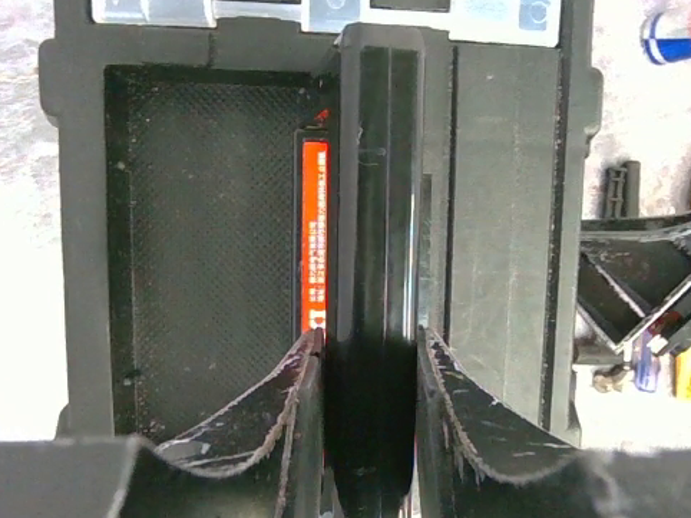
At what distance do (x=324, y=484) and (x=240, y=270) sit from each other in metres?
0.065

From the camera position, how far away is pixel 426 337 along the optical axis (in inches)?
5.22

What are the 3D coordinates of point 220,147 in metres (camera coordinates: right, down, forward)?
(-0.035, -0.031, 0.160)

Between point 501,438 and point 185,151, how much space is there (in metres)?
0.120

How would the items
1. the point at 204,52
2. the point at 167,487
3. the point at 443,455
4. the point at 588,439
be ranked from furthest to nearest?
1. the point at 588,439
2. the point at 204,52
3. the point at 443,455
4. the point at 167,487

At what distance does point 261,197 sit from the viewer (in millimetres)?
161

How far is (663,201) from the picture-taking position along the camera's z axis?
603mm

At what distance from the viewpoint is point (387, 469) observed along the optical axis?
11.8 centimetres

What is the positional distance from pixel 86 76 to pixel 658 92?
610 millimetres

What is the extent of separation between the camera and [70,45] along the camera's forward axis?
0.143 metres

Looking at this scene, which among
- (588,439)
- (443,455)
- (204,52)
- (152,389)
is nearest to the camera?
(443,455)

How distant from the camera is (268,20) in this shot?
14.9 centimetres

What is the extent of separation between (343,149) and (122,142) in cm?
7.7

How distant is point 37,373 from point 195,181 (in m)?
0.276

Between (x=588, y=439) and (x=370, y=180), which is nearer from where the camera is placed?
(x=370, y=180)

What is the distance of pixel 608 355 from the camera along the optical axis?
56.8 centimetres

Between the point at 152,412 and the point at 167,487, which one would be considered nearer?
the point at 167,487

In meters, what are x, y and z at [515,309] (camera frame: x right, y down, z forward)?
(0.054, 0.016, 0.175)

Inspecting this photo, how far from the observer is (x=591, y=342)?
1.846 feet

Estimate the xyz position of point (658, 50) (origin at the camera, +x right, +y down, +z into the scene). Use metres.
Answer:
(0.322, -0.214, 0.556)

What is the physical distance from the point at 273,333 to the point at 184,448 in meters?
0.090

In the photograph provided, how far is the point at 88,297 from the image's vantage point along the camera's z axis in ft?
0.492

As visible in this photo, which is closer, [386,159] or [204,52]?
[386,159]
